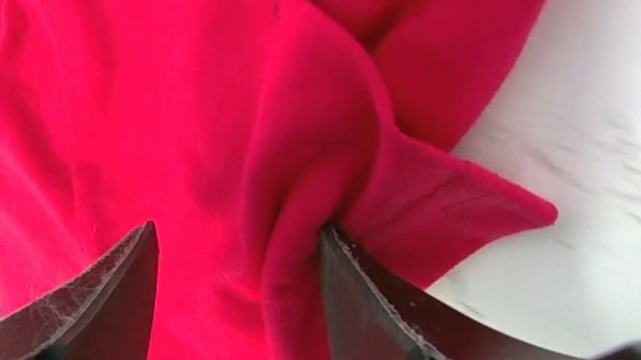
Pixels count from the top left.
how far to the red cloth located at 204,9 from the fingertips
[cm] Format: JSON
=> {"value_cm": 6.1}
